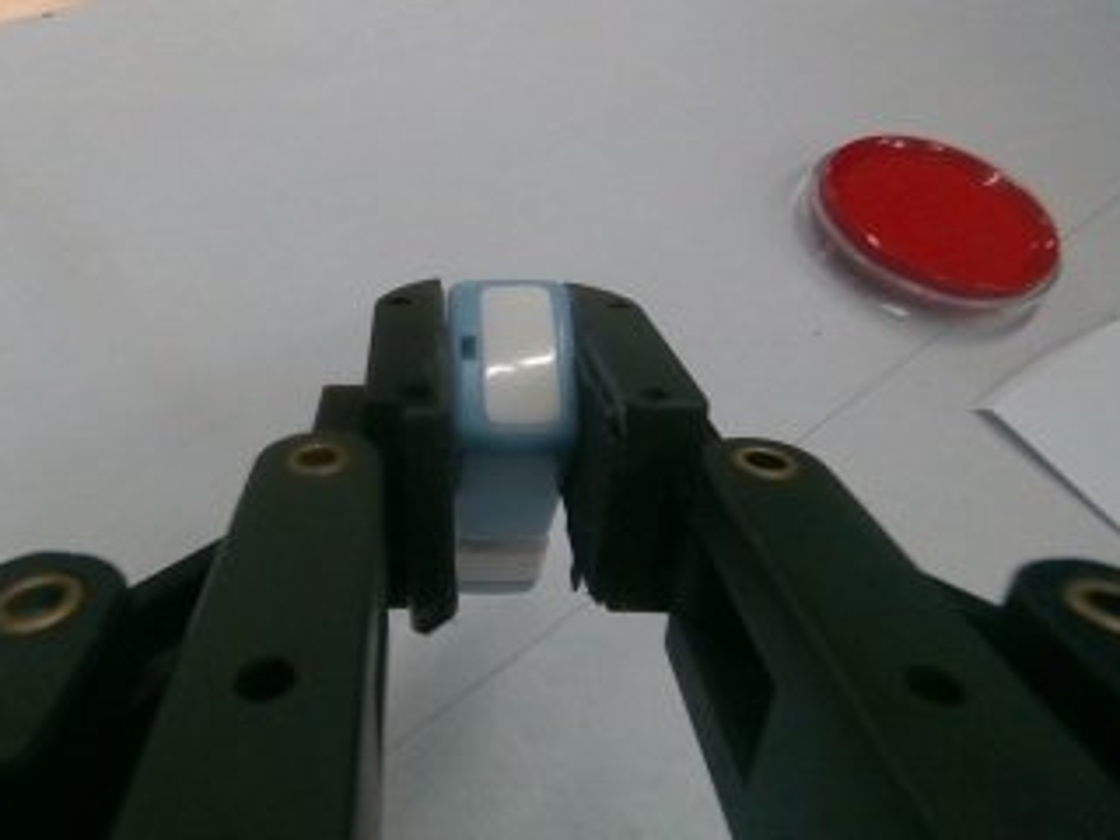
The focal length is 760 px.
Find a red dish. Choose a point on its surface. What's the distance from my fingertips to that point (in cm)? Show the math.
Where the fingertips would meet: at (482, 387), depth ~ 10.8 cm
Red dish: at (943, 218), depth ~ 24.4 cm
Ahead = object depth - fingertip depth = 24.4 - 10.8 = 13.6 cm
Right of the fingertips ~ 15.5 cm
Down from the fingertips ~ -6.1 cm
Straight-line distance = sqrt(ahead**2 + right**2 + down**2) = sqrt(13.6**2 + 15.5**2 + (-6.1)**2) = 21.5 cm
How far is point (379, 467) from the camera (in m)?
0.079
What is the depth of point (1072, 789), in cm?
4.6
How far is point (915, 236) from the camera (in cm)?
23.7
